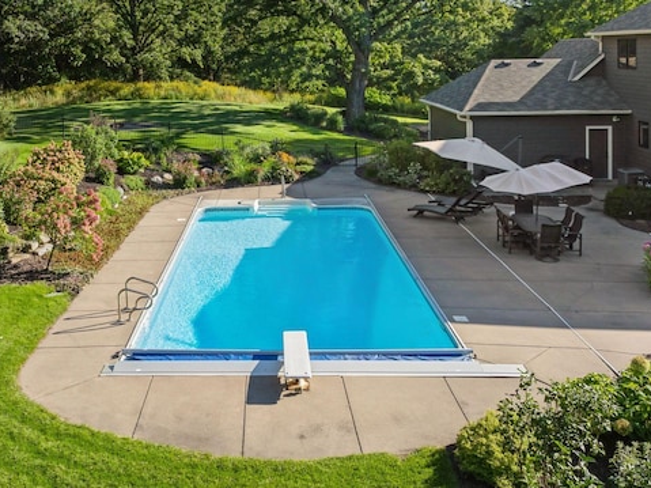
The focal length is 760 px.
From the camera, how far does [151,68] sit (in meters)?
47.3

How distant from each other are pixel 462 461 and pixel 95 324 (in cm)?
701

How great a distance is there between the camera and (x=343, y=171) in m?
27.9

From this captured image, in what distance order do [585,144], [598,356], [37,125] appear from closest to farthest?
[598,356], [585,144], [37,125]

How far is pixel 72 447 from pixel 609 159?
21.9 m

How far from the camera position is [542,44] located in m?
40.9

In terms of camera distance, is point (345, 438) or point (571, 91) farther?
point (571, 91)

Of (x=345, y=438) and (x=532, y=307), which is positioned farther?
(x=532, y=307)

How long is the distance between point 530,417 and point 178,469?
366 cm

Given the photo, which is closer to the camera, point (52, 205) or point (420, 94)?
point (52, 205)

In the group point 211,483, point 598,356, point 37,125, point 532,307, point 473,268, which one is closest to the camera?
point 211,483

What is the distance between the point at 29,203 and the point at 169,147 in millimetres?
12105

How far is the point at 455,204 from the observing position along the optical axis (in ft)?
65.3

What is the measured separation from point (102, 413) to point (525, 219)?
11.7 m

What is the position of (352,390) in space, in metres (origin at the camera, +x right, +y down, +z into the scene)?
(0.35, 1.92, 9.95)

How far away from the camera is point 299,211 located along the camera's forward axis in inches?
883

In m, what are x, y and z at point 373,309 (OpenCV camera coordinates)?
(0.89, 1.23, 14.38)

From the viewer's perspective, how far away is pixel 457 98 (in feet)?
89.7

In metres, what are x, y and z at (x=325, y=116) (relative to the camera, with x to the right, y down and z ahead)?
(-0.01, -6.45, 38.40)

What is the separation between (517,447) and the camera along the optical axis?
7610 millimetres

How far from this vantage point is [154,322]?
13130 millimetres

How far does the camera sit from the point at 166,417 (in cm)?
917

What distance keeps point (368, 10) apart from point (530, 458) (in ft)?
108
